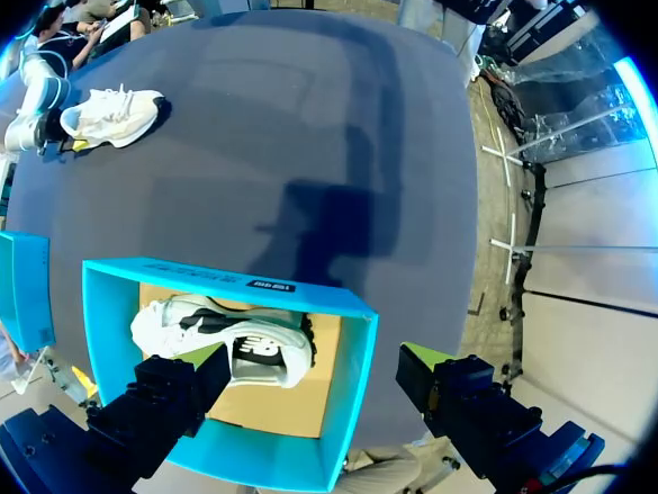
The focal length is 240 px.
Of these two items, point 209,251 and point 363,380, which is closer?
point 363,380

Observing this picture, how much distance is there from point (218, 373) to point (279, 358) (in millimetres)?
226

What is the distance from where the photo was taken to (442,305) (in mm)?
375

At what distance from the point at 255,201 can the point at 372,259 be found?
20.0 centimetres

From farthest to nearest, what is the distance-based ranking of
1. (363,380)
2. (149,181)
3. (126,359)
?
(149,181) > (126,359) > (363,380)

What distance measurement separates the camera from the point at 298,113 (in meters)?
0.358

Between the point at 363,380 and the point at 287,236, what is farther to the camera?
the point at 287,236

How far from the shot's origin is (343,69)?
37.0cm

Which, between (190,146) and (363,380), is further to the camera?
(190,146)

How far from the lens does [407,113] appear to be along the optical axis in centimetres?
38.0

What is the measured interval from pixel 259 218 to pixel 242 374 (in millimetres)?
223

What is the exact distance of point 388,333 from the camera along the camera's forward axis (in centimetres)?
36.3

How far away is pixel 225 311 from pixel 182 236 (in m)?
0.144

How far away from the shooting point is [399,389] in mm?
363

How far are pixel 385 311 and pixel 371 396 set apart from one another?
0.533ft

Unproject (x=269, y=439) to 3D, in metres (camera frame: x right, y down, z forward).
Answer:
(-0.101, 0.342, 0.311)

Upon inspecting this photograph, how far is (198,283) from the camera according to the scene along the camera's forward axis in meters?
0.215

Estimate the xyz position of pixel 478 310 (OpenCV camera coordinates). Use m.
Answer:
(0.924, 0.373, 1.216)

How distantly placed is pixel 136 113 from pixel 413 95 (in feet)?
1.721

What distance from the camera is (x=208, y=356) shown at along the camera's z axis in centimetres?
7.8

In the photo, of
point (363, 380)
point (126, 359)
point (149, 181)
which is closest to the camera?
point (363, 380)

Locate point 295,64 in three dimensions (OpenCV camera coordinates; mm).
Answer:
(-59, -356, 360)

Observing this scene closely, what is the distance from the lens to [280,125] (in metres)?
0.354
